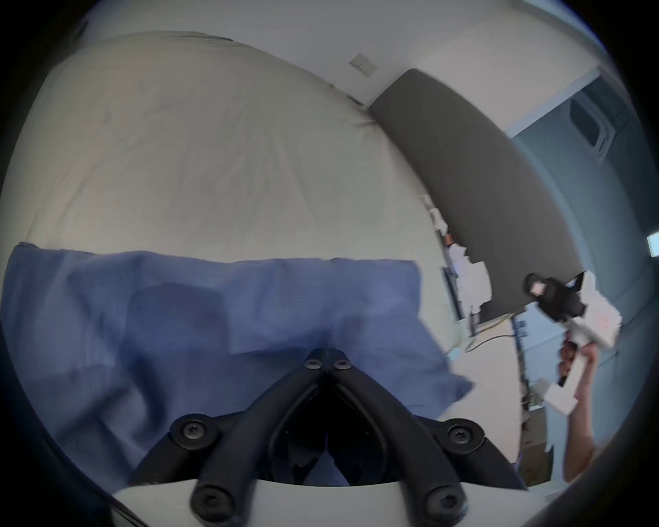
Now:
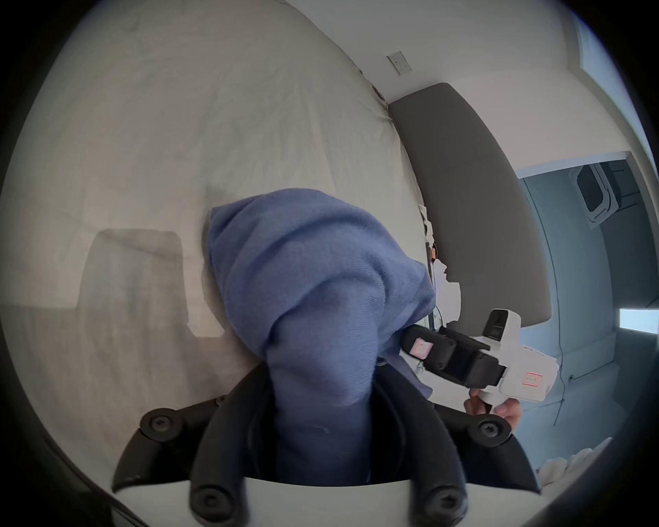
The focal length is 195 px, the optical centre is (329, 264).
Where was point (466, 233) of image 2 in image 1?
[477, 210]
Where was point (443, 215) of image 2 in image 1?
[450, 199]
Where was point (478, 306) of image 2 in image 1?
[510, 280]
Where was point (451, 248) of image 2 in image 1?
[466, 229]
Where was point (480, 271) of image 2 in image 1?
[501, 243]
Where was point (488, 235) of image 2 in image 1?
[499, 204]
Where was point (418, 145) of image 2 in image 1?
[408, 138]
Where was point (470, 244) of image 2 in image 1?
[483, 219]
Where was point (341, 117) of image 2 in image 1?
[311, 136]
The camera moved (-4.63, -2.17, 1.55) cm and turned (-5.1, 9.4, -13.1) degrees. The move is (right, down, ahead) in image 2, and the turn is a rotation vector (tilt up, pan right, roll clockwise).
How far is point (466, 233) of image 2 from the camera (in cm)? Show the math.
Same point in image 1: (477, 210)
Lens distortion: too large to triangulate
Estimated depth ≈ 69.5 cm
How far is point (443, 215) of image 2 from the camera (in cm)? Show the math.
Same point in image 1: (450, 199)
Lens distortion: too large to triangulate
Estimated depth ≈ 76.7 cm
